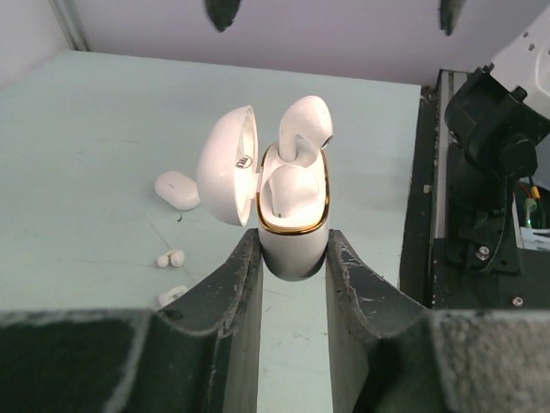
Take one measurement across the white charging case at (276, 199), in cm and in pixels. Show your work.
True size ≈ 4.4 cm
Edge pixels: (201, 152), (328, 232)
Size in the image = √((328 - 201)² + (232 - 152)²) = 150 px
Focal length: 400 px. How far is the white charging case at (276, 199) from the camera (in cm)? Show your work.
Depth = focal length × true size / size in the image = 400 × 4.4 / 150 = 11.7 cm
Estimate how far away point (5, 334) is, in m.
0.033
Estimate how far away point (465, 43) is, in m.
0.653
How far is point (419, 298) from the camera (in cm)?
39.4
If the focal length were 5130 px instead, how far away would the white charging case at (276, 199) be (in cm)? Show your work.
Depth = focal length × true size / size in the image = 5130 × 4.4 / 150 = 150.5 cm
